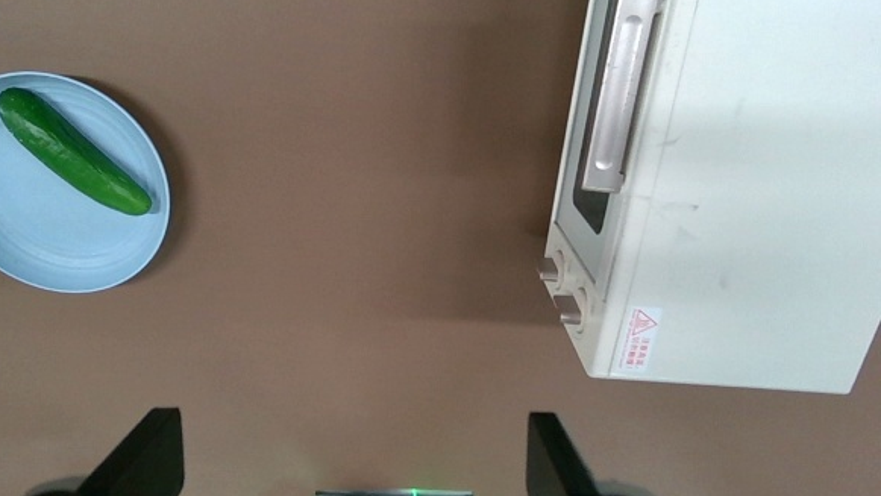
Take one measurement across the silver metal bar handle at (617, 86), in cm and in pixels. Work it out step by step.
Physical size ≈ 2.3 cm
Edge pixels: (601, 83), (636, 91)
Size in the image = √((636 − 601)² + (91 − 83)²) = 36 px
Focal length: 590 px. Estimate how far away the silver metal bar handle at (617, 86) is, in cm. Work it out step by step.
Distance from the camera = focal length × physical size ÷ size in the image = 590 × 2.3 ÷ 36 = 37.7 cm
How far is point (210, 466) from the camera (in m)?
0.720
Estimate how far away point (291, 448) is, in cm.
71.3
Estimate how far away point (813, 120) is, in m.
0.365
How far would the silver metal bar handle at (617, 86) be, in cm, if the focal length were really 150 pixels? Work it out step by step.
Distance from the camera = focal length × physical size ÷ size in the image = 150 × 2.3 ÷ 36 = 9.6 cm
